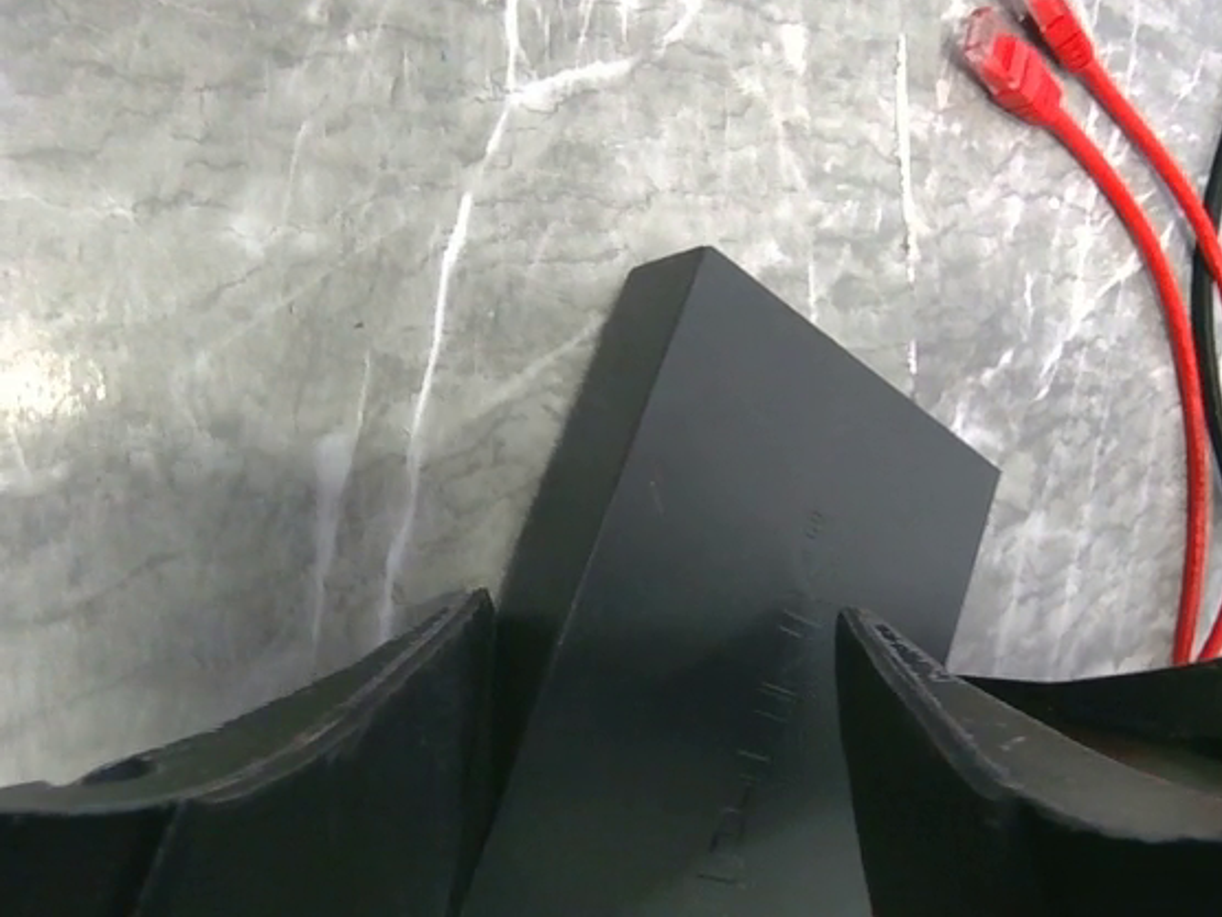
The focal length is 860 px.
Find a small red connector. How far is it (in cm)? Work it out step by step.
Position in the image: (1003, 60)
Edge pixels: (990, 89), (1034, 46)
Size in pixels = √((1034 − 990)² + (89 − 46)²) = 62 px
Physical size ≈ 1.7 cm
Distance = focal length × physical size / size in pixels = 860 × 1.7 / 62 = 23.6 cm
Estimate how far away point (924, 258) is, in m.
0.229
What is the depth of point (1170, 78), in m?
0.303
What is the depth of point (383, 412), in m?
0.148
